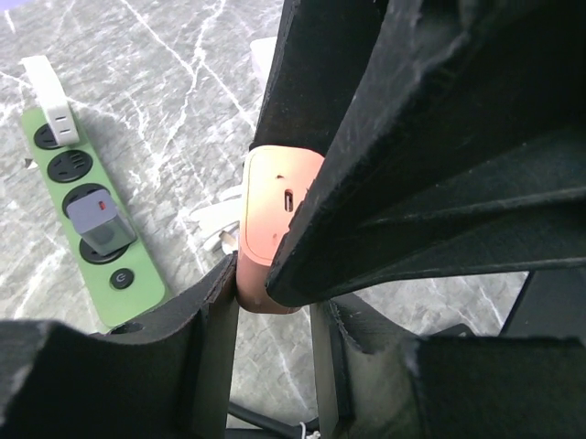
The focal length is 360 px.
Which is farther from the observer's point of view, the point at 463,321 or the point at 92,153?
the point at 92,153

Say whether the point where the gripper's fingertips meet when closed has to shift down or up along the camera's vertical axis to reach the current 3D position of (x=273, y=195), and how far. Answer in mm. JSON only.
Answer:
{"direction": "up", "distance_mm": 25}

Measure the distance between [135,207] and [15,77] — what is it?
0.255 m

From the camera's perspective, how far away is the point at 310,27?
92mm

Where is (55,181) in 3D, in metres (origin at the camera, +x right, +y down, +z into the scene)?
(-0.196, -0.033, 0.295)

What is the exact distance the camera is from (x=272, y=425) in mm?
217

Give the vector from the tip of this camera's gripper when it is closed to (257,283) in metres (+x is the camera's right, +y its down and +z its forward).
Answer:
(-0.004, 0.001, -0.043)

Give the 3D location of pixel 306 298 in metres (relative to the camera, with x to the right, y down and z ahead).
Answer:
(0.004, 0.020, 0.095)

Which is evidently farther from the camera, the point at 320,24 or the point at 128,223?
the point at 128,223

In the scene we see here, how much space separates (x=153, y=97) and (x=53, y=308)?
245mm

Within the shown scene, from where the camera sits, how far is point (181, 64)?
43.3cm

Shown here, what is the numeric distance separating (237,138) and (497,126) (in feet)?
1.081

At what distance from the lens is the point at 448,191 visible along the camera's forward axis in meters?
0.068

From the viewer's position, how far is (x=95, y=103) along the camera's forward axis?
0.390 metres

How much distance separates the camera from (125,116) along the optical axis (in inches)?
14.97

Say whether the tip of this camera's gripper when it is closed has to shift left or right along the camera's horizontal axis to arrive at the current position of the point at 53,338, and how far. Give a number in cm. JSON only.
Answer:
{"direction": "left", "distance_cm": 1.6}

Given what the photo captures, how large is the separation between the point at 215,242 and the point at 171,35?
0.342 meters

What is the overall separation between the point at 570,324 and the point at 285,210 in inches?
11.11

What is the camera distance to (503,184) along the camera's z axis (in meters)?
0.064

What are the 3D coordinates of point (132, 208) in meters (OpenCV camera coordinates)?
(-0.142, -0.011, 0.317)

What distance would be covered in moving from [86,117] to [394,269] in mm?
398

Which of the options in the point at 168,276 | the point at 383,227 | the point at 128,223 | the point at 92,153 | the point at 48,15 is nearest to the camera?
the point at 383,227

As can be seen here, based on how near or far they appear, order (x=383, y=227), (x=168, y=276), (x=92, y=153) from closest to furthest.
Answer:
(x=383, y=227)
(x=168, y=276)
(x=92, y=153)

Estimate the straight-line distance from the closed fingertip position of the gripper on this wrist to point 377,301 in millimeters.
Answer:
153

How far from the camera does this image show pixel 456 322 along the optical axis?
10.62 inches

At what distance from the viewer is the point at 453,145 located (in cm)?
6.0

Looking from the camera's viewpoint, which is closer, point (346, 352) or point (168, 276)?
point (346, 352)
